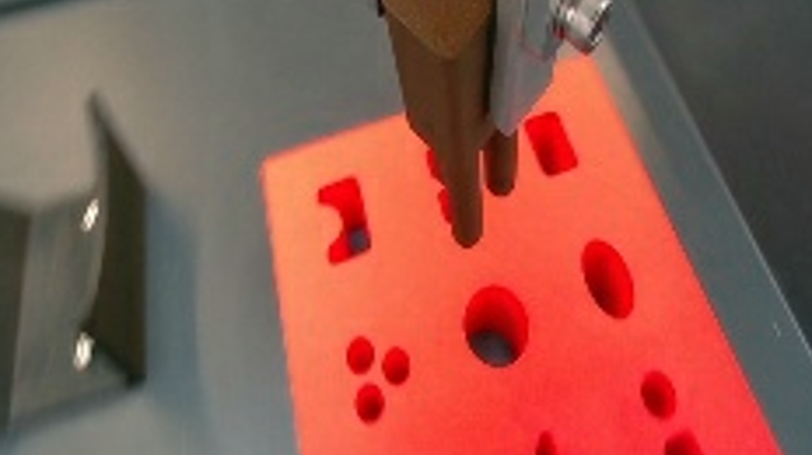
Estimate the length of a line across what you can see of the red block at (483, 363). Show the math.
Real size ~ 22.2 cm
Edges: (299, 422), (700, 296)
Size in the image = sqrt((700 - 299)**2 + (422 - 296)**2) = 420 px
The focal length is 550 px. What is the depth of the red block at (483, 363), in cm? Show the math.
Depth = focal length * real size / size in the image = 550 * 22.2 / 420 = 29.1 cm
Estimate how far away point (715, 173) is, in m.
0.395
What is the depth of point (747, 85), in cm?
36.1
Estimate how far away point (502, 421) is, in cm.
27.5
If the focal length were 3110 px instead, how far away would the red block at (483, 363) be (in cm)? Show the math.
Depth = focal length * real size / size in the image = 3110 * 22.2 / 420 = 164.4 cm
